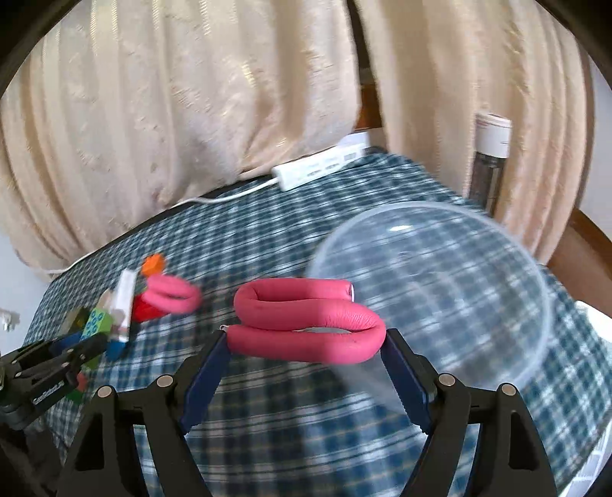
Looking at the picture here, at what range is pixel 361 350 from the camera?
3.86 inches

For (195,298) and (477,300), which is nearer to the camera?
(477,300)

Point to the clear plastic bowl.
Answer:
(459, 268)

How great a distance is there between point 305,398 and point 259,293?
9.2 centimetres

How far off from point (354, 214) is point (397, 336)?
23.7 cm

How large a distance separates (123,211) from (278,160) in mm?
427

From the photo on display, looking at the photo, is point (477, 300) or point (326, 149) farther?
point (326, 149)

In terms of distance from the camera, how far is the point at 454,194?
0.991 feet

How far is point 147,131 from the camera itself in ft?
1.153

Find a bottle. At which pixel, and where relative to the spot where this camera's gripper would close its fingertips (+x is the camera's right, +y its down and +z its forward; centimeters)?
[490, 161], offset (43.7, -29.5, 26.5)

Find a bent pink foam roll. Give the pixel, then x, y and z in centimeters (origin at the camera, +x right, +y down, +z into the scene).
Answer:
(306, 325), at (0.0, 2.6, 10.8)

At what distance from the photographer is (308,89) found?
295 mm

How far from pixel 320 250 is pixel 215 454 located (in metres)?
0.203

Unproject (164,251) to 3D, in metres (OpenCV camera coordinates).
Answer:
(-0.251, -0.030, 0.360)

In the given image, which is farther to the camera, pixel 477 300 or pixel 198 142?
pixel 198 142

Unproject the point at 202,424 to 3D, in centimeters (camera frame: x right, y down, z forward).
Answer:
(-8.6, 12.8, 14.8)

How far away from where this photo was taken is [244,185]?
0.469 meters

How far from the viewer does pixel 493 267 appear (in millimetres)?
196

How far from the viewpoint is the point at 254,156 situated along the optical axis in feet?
1.466

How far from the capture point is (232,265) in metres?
0.287
